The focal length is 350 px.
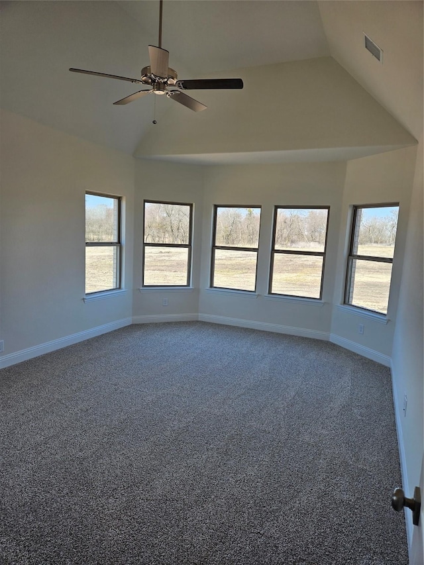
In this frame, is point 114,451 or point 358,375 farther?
point 358,375

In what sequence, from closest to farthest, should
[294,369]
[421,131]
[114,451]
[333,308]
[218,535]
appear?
[218,535] < [114,451] < [421,131] < [294,369] < [333,308]

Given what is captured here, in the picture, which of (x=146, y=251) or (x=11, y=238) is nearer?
(x=11, y=238)

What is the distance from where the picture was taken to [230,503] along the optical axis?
6.85ft

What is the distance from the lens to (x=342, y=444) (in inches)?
107

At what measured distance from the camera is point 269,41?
372 cm

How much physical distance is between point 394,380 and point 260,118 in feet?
11.7

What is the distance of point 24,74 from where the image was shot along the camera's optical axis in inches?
132

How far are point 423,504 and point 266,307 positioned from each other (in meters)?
5.04

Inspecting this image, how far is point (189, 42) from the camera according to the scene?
12.6 feet

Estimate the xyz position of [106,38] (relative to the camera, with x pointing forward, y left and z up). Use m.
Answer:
(3.49, 1.06, 2.46)

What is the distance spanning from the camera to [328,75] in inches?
158

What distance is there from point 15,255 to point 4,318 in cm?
71

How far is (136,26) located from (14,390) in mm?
3892

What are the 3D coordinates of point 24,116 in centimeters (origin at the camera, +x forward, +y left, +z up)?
(375, 204, 180)

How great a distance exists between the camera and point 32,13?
9.46 ft

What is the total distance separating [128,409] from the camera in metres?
3.12

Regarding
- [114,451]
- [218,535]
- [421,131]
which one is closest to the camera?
[218,535]

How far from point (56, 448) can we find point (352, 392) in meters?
2.87

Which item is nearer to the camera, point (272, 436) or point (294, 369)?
point (272, 436)

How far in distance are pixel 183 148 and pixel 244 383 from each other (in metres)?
3.42

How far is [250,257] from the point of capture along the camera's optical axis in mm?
5973

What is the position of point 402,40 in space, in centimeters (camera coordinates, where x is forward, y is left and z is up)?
(230, -127, 161)
